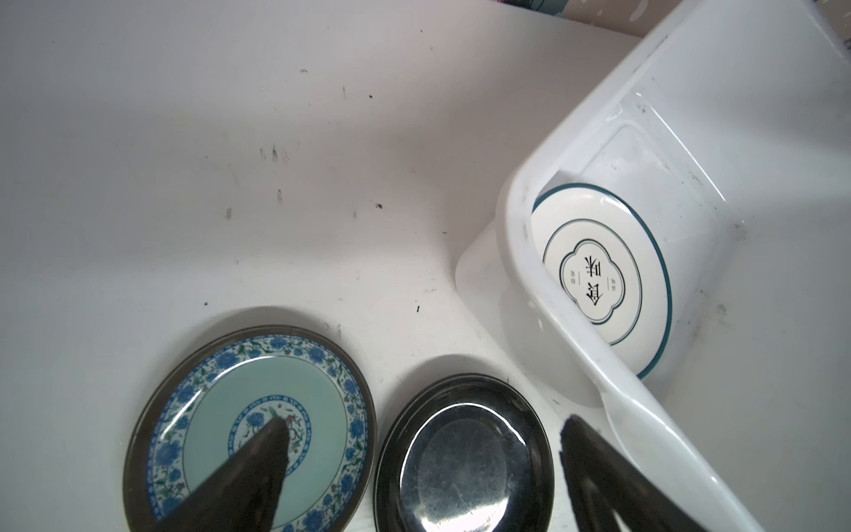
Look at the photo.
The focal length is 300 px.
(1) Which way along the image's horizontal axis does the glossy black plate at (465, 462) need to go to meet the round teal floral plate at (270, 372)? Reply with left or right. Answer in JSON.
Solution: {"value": "left"}
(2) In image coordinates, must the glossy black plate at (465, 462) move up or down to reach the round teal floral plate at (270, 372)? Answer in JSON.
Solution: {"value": "up"}
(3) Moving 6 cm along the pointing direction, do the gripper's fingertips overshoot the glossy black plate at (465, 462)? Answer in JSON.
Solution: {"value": false}
